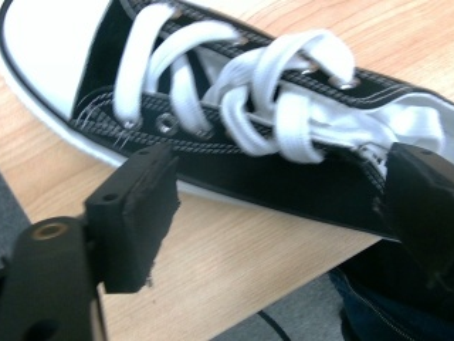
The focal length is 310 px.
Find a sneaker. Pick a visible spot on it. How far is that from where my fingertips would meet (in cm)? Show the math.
Where the fingertips would meet: pixel (273, 157), depth ≈ 10.8 cm
Sneaker: pixel (139, 74), depth ≈ 13.3 cm
Ahead = object depth − fingertip depth = 13.3 − 10.8 = 2.5 cm
Right of the fingertips ≈ -5.7 cm
Down from the fingertips ≈ -3.7 cm
Straight-line distance = √(ahead² + right² + down²) = √(2.5² + (-5.7)² + (-3.7)²) = 7.2 cm
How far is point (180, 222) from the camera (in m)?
0.17
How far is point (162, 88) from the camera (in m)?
0.14
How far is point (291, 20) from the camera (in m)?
0.18
